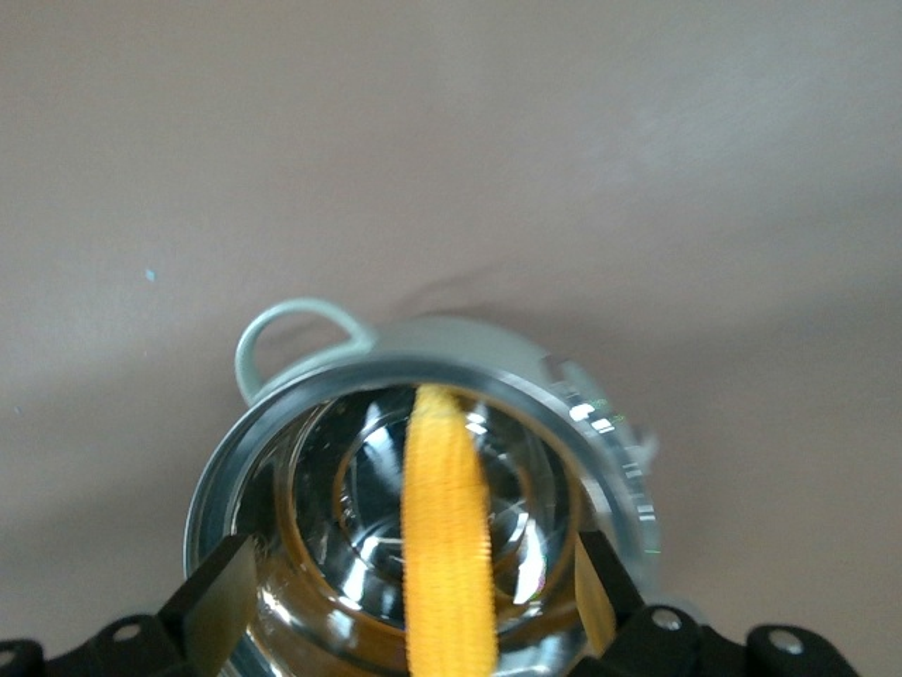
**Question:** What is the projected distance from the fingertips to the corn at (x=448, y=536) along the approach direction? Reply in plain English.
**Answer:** The forward offset of the corn at (x=448, y=536) from the gripper's fingertips along the tool axis is 12.5 centimetres.

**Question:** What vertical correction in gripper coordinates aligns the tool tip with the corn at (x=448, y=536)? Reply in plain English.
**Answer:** In the end effector's frame, the vertical correction needed to align with the corn at (x=448, y=536) is 6.2 centimetres down.

